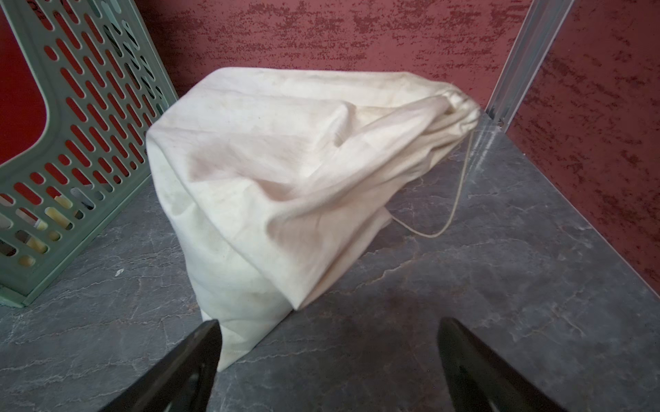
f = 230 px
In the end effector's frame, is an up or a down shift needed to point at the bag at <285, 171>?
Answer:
up
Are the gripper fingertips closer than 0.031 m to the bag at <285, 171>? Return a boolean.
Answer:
false
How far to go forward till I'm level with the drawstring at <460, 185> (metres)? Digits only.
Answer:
0.186
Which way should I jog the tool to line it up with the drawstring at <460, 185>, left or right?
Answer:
right
